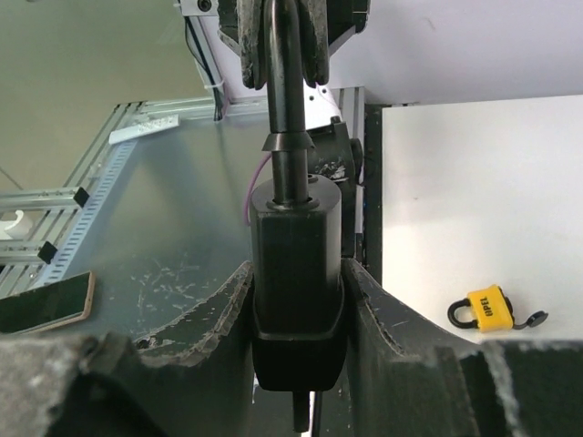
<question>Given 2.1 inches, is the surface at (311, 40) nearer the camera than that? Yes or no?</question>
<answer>No.</answer>
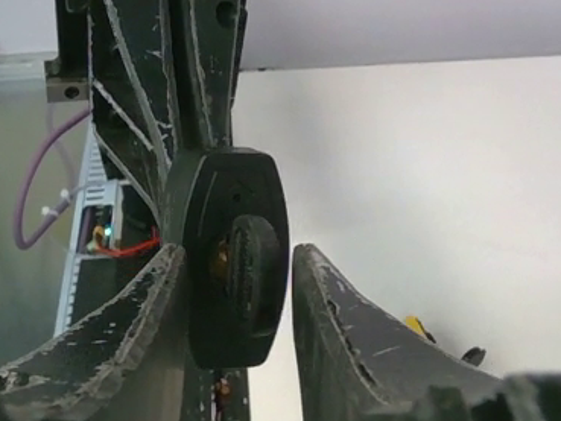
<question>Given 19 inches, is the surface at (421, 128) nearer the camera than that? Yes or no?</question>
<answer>No.</answer>
